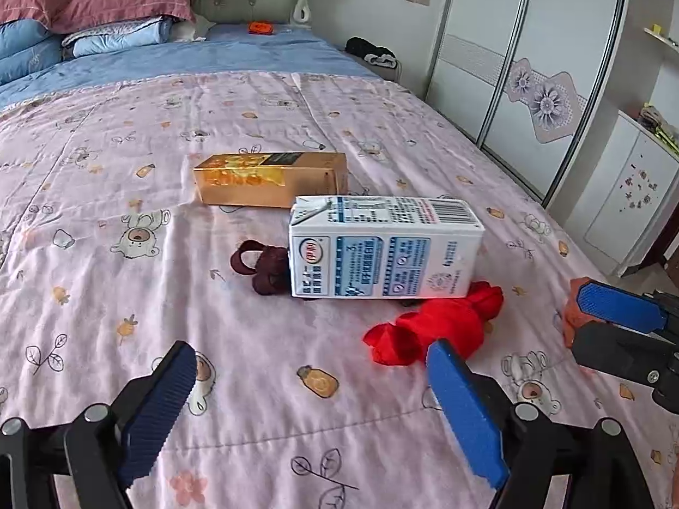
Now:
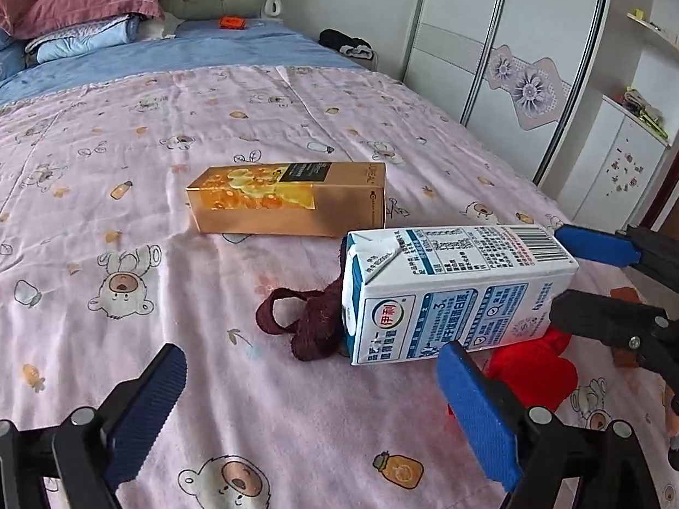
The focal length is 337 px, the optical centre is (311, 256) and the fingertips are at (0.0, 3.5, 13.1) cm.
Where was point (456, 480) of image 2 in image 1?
[368, 402]
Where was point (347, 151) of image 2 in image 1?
[337, 149]
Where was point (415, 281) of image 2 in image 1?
[328, 226]
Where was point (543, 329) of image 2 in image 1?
[463, 289]
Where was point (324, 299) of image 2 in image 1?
[282, 250]
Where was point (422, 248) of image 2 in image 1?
[342, 207]
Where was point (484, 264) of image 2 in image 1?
[388, 219]
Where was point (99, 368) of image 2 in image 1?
[112, 289]
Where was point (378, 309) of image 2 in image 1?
[302, 246]
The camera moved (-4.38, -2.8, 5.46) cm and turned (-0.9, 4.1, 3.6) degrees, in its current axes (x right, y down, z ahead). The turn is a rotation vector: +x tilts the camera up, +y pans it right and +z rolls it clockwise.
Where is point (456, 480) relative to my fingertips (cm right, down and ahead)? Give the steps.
Same point in image 1: (368, 402)
Lens distortion: too large to triangulate
Depth ~ 11.9 cm
Right of the camera ~ 6.7 cm
Down from the camera ~ 10.4 cm
From the fingertips = (right, down, depth) - fingertips = (6.7, 10.4, 11.9) - (0.0, 3.5, 13.1) = (6.7, 6.9, -1.2) cm
Between the fingers? no
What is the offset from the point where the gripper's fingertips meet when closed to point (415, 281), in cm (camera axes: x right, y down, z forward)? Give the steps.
Same point in image 1: (328, 226)
Lens distortion: small
With the camera's turn undone = (328, 226) rotated by (0.9, -4.1, -3.6) degrees = (302, 220)
Parallax in x = 302 - 415 = -113 px
Pixels from centre = 302 - 311 = -9 px
Depth = (focal length * move right - pixels from centre * move ahead) / parallax = (337 * (-4.38) - (-9) * 5.46) / (-113) = (-1476.06 - (-49.14)) / (-113) = -1426.92 / (-113) = 12.6 cm
Right of the camera ~ 4.1 cm
Down from the camera ~ 1.0 cm
From the fingertips = (right, down, depth) - fingertips = (4.1, 1.0, 12.6) - (0.0, 3.5, 13.1) = (4.1, -2.5, -0.5) cm
Between the fingers? no
